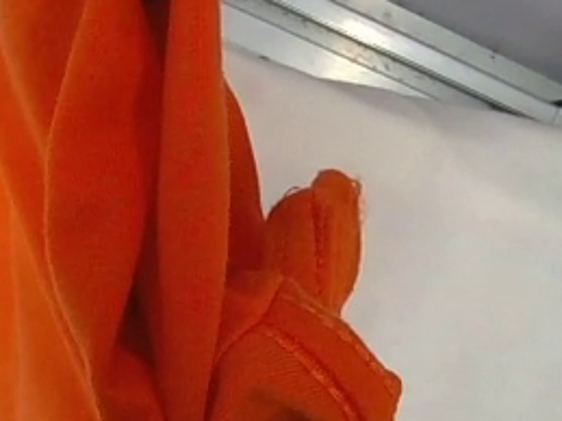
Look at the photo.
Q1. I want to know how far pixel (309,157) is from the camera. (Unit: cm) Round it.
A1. Approx. 35 cm.

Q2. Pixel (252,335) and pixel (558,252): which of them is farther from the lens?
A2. Pixel (558,252).

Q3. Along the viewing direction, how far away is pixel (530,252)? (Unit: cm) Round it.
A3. Approx. 37 cm.

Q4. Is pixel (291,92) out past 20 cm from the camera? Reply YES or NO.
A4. YES.

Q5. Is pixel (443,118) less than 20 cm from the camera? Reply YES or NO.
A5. NO.

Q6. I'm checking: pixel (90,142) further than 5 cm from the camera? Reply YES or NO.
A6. YES.

